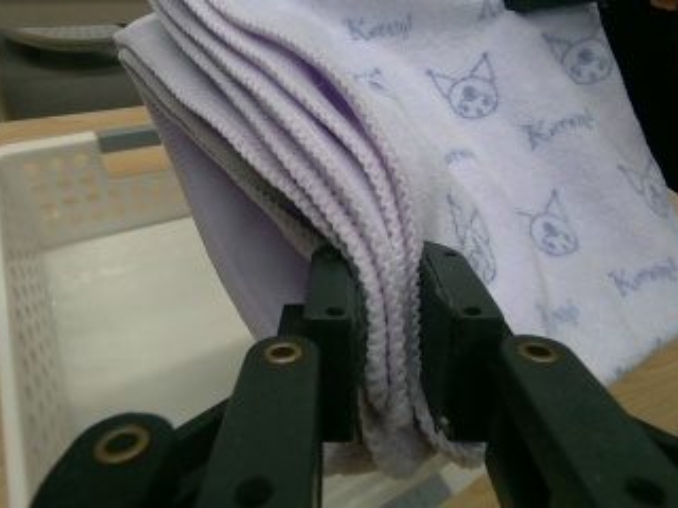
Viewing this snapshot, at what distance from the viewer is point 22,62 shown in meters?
1.621

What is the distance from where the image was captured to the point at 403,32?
0.543 feet

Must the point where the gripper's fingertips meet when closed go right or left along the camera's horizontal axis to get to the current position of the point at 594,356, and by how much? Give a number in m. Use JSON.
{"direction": "right", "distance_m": 0.073}

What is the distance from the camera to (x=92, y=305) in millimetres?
312

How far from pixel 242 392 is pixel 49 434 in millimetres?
206

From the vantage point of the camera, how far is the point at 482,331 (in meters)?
0.076

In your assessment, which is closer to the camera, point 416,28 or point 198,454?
point 198,454

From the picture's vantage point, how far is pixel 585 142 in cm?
17.3

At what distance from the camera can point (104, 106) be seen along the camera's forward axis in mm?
1512

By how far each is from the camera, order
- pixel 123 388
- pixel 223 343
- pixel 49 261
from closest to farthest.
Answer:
pixel 123 388 < pixel 223 343 < pixel 49 261

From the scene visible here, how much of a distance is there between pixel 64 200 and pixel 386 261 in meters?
0.310

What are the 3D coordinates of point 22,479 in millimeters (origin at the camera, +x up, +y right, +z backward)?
(-82, -116, -166)

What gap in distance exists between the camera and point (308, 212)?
0.094m

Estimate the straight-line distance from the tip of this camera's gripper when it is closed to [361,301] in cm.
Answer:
2.2

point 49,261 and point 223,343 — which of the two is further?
point 49,261

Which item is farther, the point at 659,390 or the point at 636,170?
the point at 659,390

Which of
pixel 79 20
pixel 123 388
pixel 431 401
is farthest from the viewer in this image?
pixel 79 20

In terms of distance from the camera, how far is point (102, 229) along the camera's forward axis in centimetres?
35.1

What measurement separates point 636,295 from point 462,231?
83 mm

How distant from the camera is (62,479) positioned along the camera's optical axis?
50mm

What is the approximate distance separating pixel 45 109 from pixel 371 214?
1717 millimetres

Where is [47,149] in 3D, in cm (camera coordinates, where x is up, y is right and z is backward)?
(6.8, -19.0, -29.7)

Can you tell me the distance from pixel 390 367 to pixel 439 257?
2.5cm

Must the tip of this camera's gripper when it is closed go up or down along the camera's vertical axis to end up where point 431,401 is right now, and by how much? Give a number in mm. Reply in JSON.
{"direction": "down", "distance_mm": 20}

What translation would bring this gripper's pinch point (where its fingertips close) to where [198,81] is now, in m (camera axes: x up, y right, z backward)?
(0.051, -0.045, -0.002)

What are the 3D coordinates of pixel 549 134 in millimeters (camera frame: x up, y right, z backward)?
(45, 79, -173)

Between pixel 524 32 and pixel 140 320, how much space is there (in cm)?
27.8
